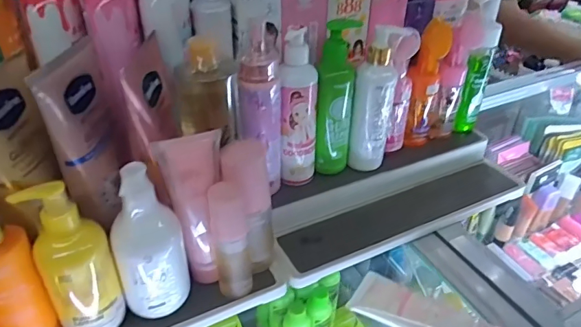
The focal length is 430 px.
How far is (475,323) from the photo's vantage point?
1.267ft

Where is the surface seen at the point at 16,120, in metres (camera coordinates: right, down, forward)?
(-0.229, -0.036, 0.356)

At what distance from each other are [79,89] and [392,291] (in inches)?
14.10

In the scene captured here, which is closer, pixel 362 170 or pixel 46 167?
pixel 46 167

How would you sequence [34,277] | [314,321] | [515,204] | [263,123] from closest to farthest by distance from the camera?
[34,277] → [263,123] → [314,321] → [515,204]

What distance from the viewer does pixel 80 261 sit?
0.351 m

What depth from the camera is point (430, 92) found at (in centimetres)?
56.0

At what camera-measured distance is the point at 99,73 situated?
1.291ft

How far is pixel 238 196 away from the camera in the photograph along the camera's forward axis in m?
0.401

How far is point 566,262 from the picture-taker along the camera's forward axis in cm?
81.7

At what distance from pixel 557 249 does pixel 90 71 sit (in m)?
0.877

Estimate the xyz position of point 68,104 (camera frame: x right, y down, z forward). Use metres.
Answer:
(-0.182, -0.048, 0.349)

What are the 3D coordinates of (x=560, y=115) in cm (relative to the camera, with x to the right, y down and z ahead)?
(58.5, -10.4, 92.3)

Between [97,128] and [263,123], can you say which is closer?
[97,128]

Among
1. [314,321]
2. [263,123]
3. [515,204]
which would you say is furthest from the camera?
[515,204]

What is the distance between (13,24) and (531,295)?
0.576 meters

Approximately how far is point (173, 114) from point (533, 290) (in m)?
0.427

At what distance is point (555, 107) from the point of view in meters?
0.965

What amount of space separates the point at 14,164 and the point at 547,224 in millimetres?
964

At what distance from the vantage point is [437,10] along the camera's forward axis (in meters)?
0.589

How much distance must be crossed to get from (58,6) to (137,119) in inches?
5.06

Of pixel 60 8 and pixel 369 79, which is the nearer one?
pixel 60 8

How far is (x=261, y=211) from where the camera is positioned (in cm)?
42.9
